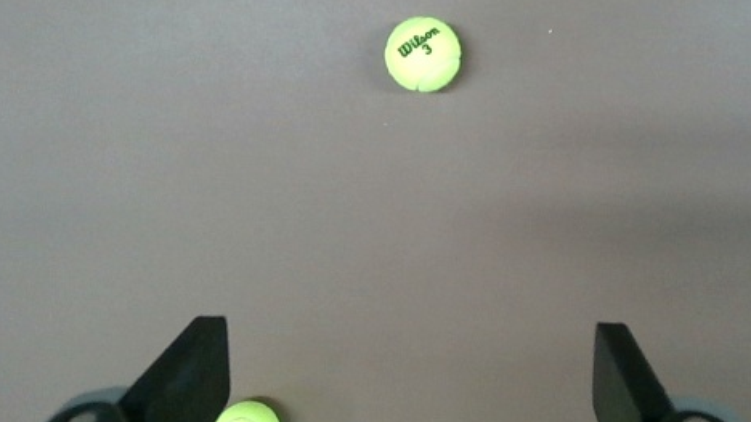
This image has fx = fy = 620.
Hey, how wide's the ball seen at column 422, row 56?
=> Something like 6.9 cm.
